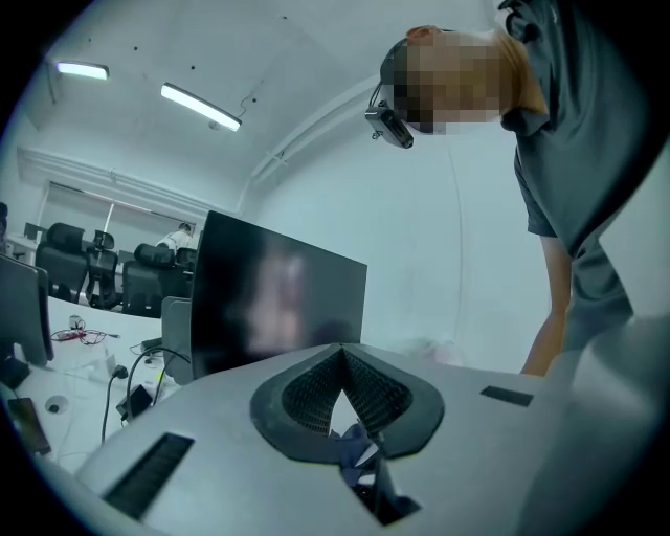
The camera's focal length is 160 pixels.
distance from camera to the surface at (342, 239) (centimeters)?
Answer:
Its depth is about 137.0 cm.
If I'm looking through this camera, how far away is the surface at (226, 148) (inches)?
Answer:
Around 83.9 in.
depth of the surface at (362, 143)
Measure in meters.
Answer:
Around 1.442 m.
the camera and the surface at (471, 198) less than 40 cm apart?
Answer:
no
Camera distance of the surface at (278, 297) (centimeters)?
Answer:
37.8 cm or so.
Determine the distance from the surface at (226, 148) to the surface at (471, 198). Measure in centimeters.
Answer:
That's roughly 362.1 cm.
